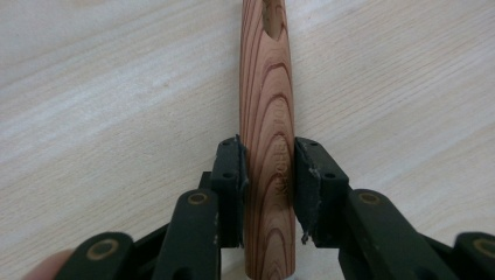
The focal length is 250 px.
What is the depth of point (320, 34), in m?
0.120
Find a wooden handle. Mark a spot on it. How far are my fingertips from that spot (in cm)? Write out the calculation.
Where the fingertips would meet: pixel (269, 157), depth ≈ 11.4 cm
Wooden handle: pixel (266, 106), depth ≈ 9.2 cm
Ahead = object depth - fingertip depth = 9.2 - 11.4 = -2.2 cm
Right of the fingertips ≈ -0.3 cm
Down from the fingertips ≈ -2.0 cm
Total distance = sqrt(ahead^2 + right^2 + down^2) = sqrt((-2.2)^2 + (-0.3)^2 + (-2.0)^2) = 3.0 cm
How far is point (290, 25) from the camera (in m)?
0.119
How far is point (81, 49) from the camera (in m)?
0.112
